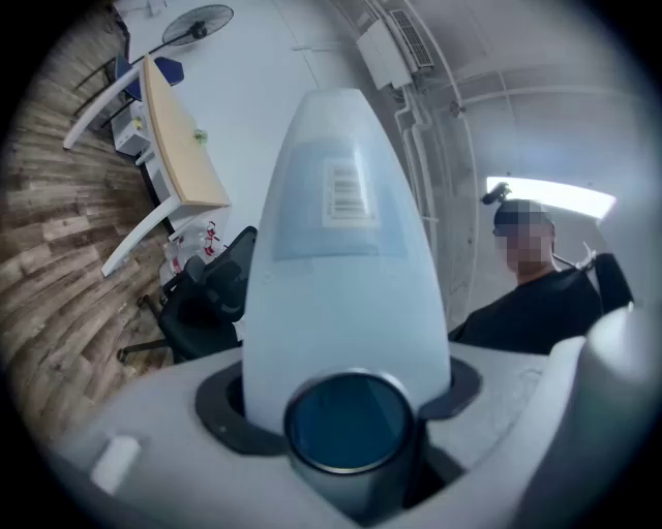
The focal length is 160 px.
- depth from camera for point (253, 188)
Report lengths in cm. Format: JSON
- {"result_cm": 139}
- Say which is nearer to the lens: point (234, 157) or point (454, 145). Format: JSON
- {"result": "point (234, 157)"}
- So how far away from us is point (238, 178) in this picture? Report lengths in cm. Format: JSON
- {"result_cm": 129}
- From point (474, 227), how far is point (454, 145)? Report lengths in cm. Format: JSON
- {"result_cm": 133}
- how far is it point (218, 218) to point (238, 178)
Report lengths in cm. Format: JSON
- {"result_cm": 45}
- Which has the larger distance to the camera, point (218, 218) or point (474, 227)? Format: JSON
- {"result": "point (474, 227)"}
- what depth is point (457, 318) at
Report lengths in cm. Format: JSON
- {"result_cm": 276}
